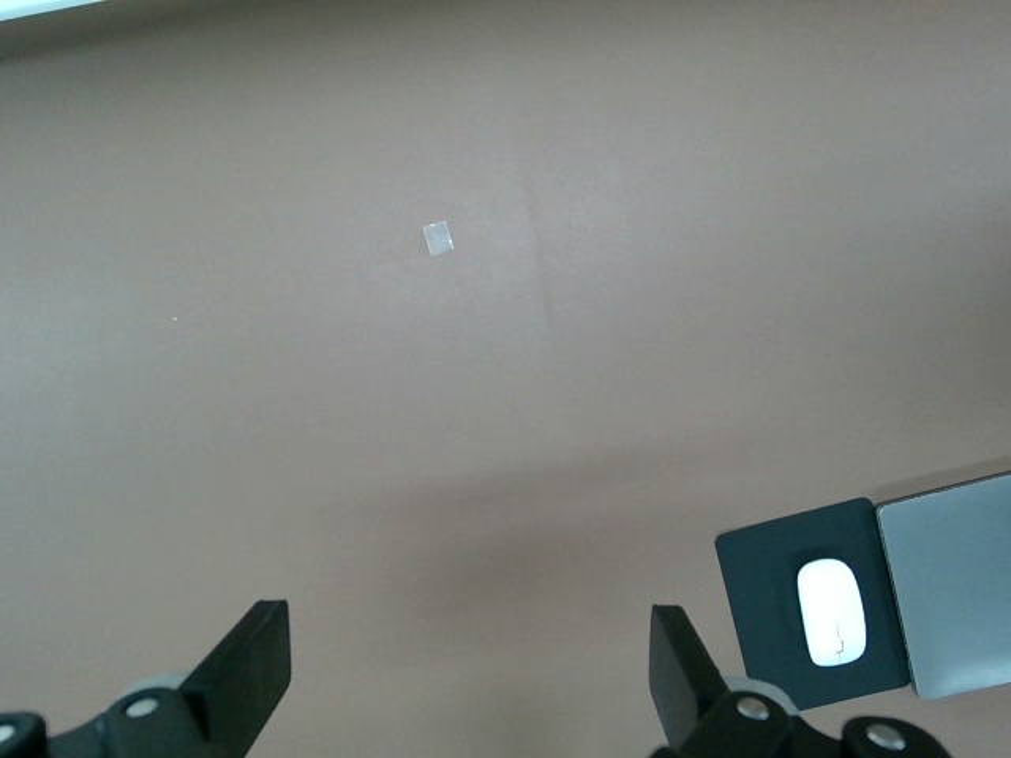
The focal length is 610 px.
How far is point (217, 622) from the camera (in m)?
0.643
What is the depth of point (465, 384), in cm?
61.4
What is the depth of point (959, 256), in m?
0.589
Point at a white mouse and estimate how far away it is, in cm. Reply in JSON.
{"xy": [826, 583], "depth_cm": 61.1}
